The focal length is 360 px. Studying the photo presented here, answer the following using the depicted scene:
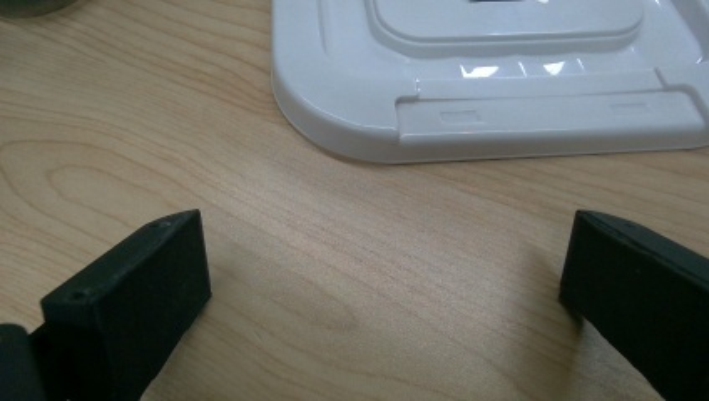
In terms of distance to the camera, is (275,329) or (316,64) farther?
(316,64)

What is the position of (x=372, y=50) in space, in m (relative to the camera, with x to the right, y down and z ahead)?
(0.007, -0.052, 0.126)

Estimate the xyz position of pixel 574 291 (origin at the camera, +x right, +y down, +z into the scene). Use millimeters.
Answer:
(52, 21, 84)

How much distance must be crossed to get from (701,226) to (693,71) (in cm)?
5.2

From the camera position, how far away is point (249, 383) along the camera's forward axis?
0.09m

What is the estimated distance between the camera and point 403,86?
0.11 m

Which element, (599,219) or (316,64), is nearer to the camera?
(599,219)

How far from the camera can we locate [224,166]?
0.369 feet

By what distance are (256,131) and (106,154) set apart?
48 mm

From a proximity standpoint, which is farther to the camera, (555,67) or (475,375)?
(555,67)

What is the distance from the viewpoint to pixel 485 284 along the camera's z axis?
9.6cm

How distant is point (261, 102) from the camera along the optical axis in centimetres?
12.4

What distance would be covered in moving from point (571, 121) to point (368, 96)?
0.06 metres

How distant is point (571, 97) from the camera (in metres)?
0.11

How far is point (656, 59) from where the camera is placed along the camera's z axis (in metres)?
0.13

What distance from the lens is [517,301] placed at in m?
0.09

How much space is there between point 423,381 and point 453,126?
2.74 inches

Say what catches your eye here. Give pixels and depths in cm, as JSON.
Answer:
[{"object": "white lid", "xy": [502, 67], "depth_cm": 12.3}]
